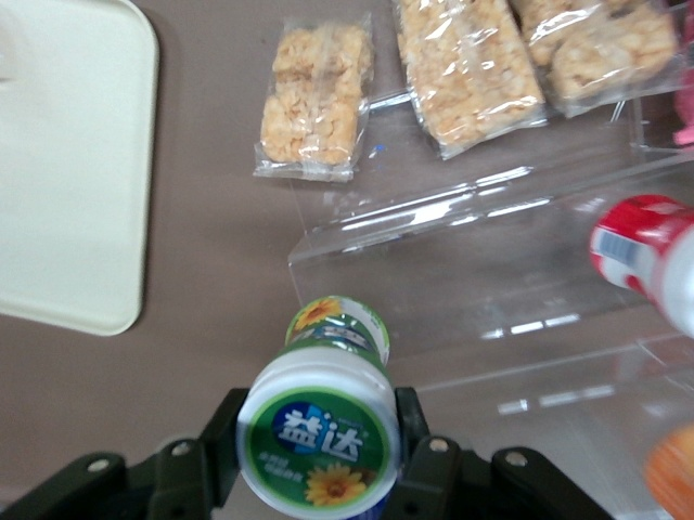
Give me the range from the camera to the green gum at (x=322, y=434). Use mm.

129 millimeters.

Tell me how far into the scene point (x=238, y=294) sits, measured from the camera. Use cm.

35.0 centimeters.

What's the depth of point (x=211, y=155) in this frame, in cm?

32.4 centimeters.

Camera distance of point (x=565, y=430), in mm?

351 millimeters.

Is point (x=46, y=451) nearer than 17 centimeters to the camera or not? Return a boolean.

False

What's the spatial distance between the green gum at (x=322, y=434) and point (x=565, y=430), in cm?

30.6 centimeters.

